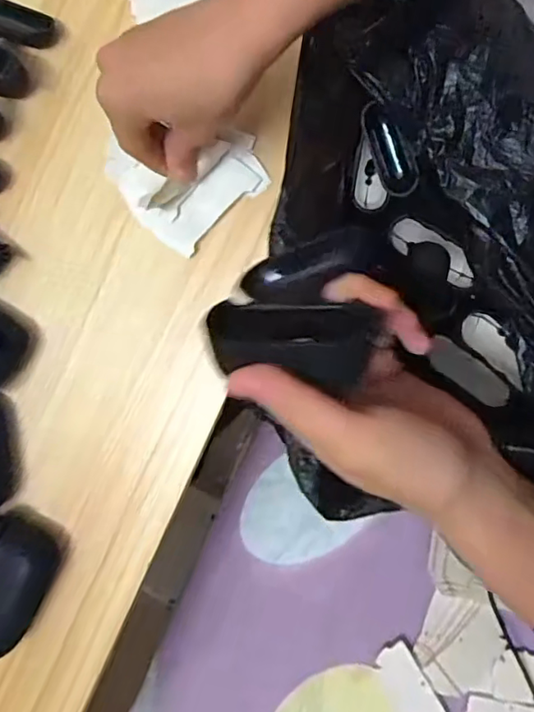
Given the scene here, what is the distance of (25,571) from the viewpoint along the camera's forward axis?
37.5 centimetres

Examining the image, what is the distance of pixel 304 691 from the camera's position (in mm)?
520

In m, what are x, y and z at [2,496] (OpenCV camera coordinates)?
(-0.147, 0.068, 0.385)

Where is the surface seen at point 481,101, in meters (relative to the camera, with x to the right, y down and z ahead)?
(0.127, -0.152, 0.294)

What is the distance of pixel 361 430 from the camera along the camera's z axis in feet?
0.709

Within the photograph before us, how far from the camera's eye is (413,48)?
0.286 metres

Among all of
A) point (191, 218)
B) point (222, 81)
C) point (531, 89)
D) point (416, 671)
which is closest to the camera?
point (222, 81)

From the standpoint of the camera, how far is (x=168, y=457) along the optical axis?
37.7 cm

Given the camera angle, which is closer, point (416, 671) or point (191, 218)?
point (191, 218)

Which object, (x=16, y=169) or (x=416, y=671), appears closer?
(x=16, y=169)

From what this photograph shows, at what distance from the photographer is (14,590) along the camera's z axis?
37.4 cm

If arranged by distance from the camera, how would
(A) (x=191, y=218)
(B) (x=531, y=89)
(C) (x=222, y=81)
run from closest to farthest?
1. (C) (x=222, y=81)
2. (B) (x=531, y=89)
3. (A) (x=191, y=218)

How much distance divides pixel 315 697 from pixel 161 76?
47.5 centimetres

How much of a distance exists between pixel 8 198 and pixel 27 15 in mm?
126

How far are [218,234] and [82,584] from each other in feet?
0.698

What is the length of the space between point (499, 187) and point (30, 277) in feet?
0.974

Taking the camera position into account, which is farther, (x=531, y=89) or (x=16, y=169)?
(x=16, y=169)

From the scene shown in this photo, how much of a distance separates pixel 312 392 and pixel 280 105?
21.4 centimetres

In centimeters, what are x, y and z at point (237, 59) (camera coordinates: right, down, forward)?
(-1.4, -14.4, 24.9)

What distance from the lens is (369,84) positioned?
31.0 cm

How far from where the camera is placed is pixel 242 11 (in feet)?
0.782

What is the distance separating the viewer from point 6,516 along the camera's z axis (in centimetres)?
38.2

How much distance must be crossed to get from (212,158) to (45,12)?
0.167m
